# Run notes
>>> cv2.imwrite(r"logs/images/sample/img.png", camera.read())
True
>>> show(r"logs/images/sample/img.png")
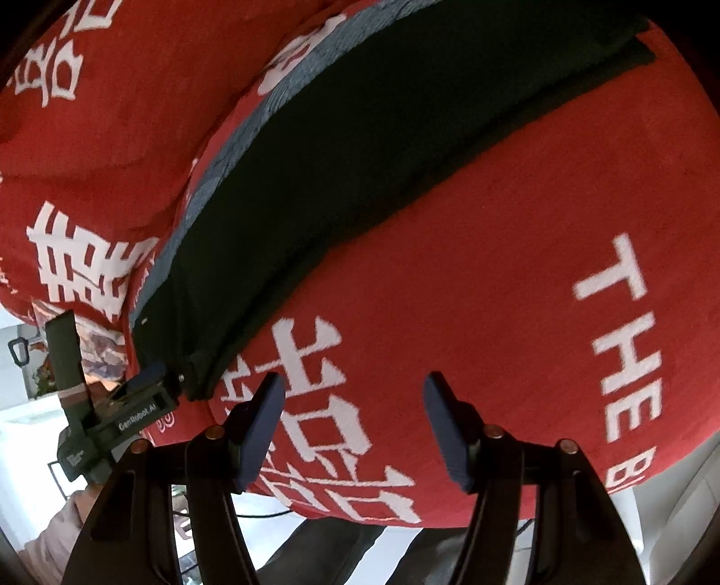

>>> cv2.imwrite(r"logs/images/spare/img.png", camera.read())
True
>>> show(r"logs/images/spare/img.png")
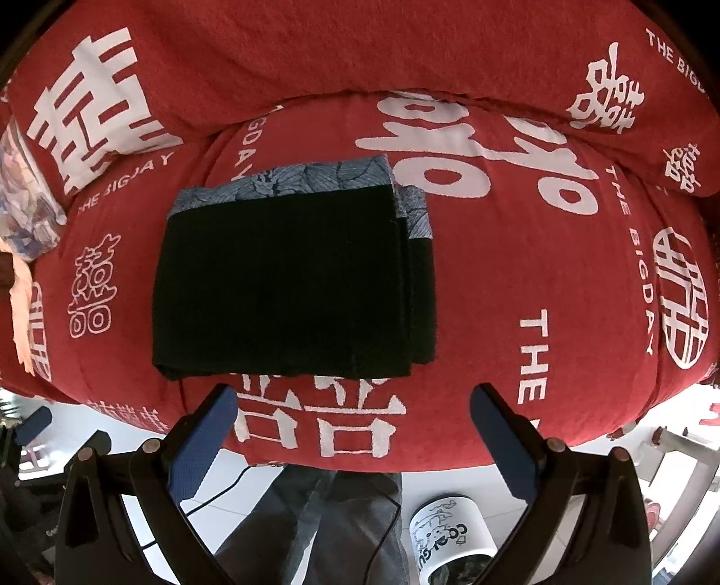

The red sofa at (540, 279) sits 261mm from the camera.
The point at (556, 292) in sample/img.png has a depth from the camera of 109mm.
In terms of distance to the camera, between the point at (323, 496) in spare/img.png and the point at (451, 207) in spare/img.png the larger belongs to the point at (323, 496) in spare/img.png.
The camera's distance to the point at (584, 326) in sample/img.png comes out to 102mm.
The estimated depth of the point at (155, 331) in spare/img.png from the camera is 238mm.
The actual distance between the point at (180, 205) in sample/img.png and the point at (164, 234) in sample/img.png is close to 89mm.
